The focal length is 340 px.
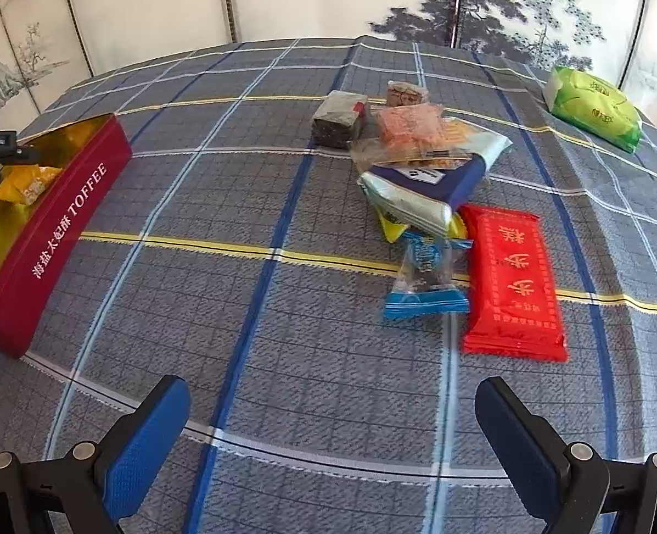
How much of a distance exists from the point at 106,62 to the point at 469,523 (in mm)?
1177

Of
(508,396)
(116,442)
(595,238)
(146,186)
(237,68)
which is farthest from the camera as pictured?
(237,68)

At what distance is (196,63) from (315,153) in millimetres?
400

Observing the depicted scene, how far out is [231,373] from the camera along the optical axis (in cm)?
16.0

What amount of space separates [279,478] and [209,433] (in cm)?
4.0

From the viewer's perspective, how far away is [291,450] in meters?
0.137

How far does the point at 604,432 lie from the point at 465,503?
0.307ft

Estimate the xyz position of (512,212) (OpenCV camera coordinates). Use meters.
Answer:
(0.130, -0.040, 0.212)

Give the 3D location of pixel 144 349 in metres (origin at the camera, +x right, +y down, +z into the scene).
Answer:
(-0.105, 0.046, 0.169)

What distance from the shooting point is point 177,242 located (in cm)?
21.7

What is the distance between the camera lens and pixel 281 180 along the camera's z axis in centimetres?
25.1

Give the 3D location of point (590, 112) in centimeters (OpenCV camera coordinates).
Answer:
(32.6, -19.7, 29.4)

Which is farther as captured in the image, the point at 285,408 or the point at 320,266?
the point at 320,266

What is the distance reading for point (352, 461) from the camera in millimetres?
133

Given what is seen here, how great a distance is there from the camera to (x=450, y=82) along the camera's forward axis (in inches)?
14.82

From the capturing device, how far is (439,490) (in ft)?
0.398

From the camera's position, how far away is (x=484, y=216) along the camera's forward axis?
205 mm

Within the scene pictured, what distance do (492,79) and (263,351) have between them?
0.473m

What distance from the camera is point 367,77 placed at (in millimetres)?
377

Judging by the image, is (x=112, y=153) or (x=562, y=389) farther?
(x=112, y=153)

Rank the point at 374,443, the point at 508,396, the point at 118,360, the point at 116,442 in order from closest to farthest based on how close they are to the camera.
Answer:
the point at 116,442 < the point at 508,396 < the point at 374,443 < the point at 118,360

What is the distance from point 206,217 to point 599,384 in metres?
0.280

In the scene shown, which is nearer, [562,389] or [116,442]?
[116,442]
